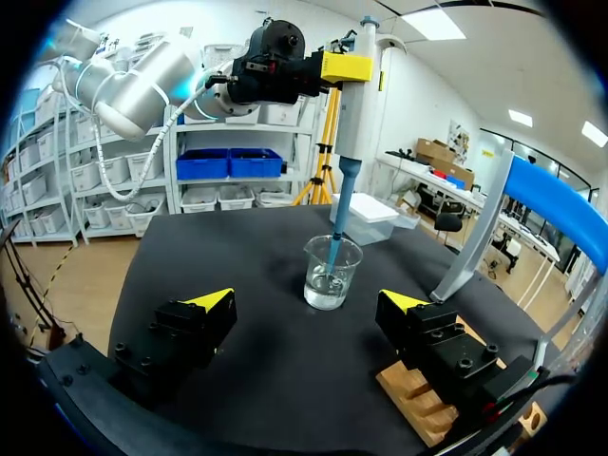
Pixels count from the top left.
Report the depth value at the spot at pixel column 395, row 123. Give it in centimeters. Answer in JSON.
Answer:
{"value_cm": 250}
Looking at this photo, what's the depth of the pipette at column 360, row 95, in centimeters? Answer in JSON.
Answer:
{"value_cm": 14}
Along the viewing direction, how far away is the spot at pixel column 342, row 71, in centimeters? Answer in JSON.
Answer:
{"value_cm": 12}
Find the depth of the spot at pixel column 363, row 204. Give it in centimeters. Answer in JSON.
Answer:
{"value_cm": 43}
